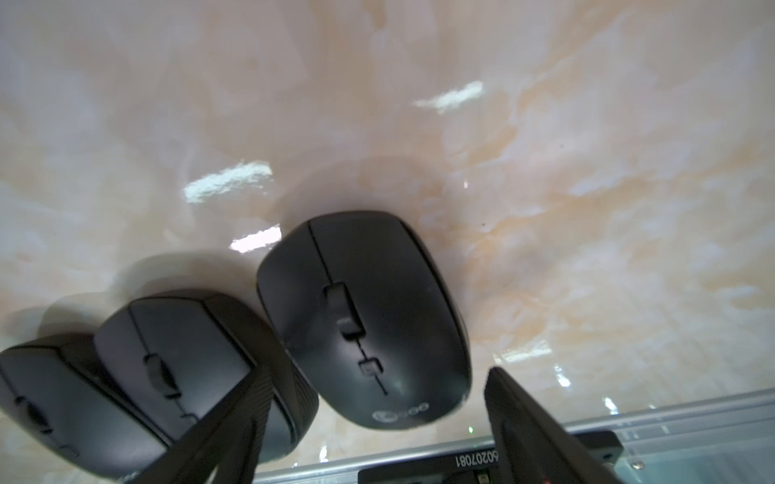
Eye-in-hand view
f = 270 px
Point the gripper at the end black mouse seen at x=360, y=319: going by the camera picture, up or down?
Up.
